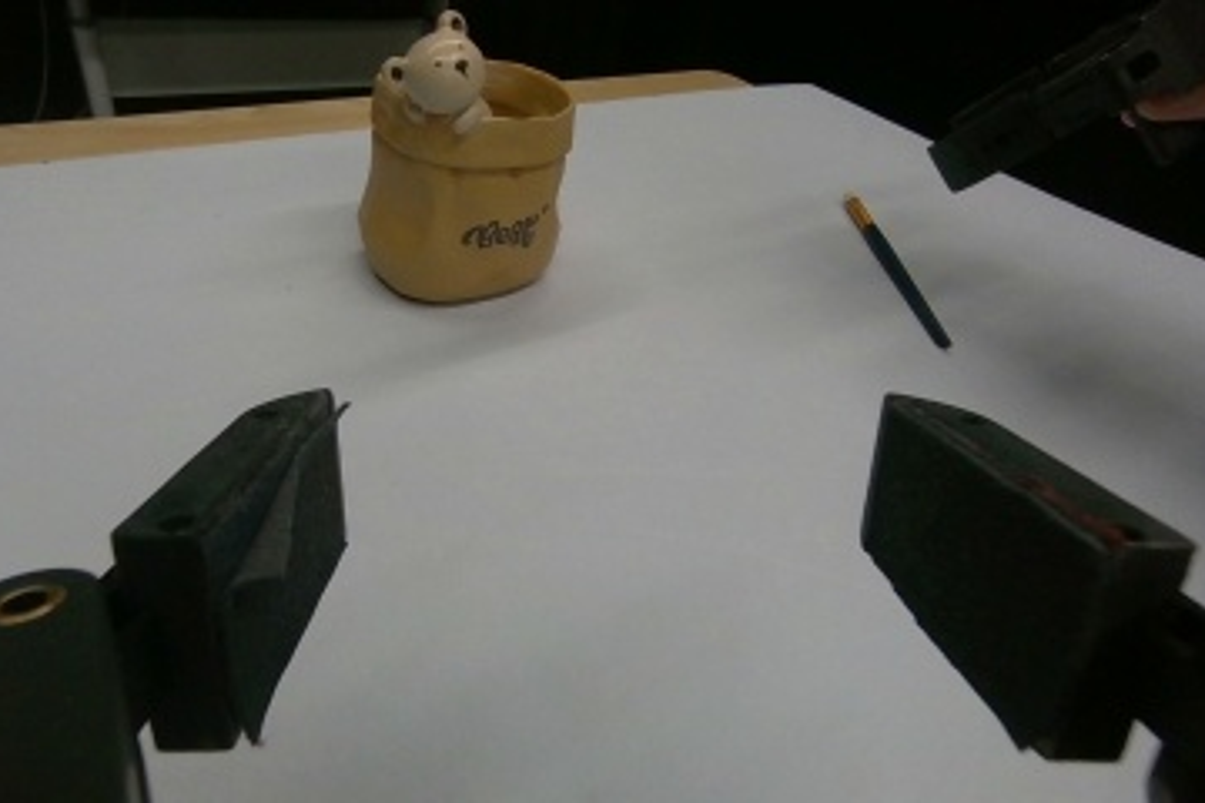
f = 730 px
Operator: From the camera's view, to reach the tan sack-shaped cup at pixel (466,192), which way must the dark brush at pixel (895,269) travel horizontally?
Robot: left
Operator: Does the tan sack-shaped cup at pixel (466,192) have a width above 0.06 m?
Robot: yep
